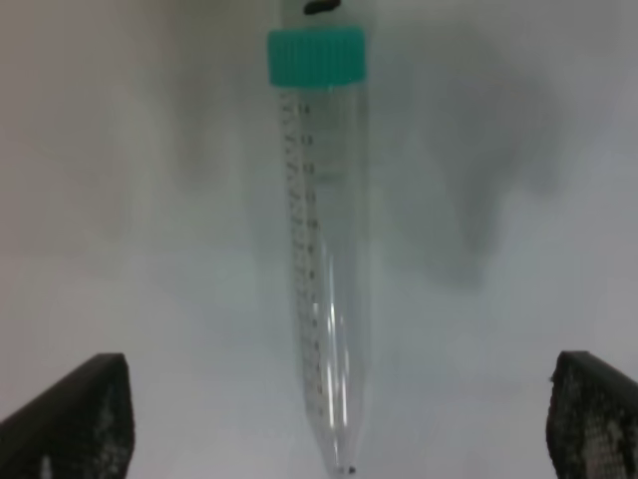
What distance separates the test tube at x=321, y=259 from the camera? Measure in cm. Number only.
16.8
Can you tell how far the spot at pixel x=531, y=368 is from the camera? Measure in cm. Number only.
17.6
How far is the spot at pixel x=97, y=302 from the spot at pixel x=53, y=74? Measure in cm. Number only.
6.3
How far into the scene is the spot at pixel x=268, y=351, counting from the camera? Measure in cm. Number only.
17.9
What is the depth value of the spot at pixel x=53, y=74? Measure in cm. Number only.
15.6
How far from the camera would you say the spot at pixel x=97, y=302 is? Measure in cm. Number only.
17.6
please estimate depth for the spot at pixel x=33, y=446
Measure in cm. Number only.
9.2
